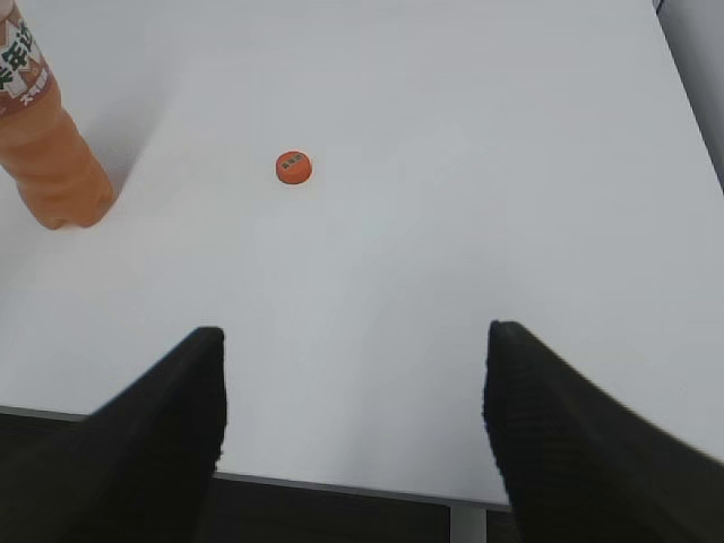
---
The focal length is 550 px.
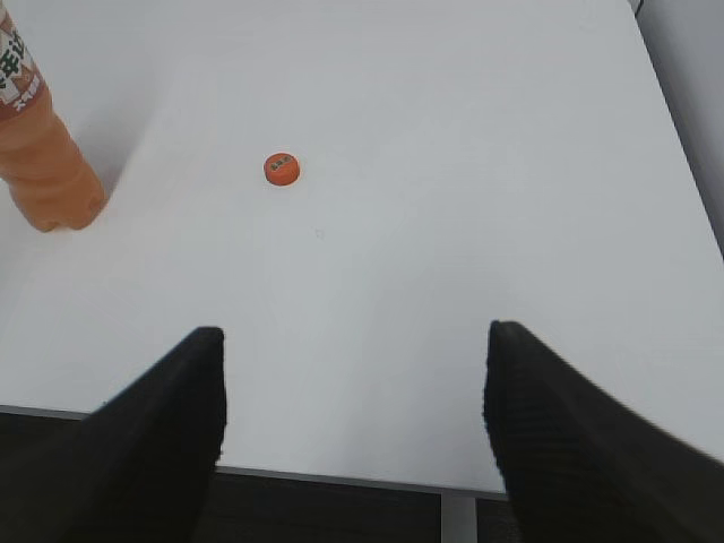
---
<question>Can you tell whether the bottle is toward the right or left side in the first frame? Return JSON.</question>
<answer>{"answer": "left"}</answer>
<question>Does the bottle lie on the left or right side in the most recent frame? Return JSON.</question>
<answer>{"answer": "left"}</answer>
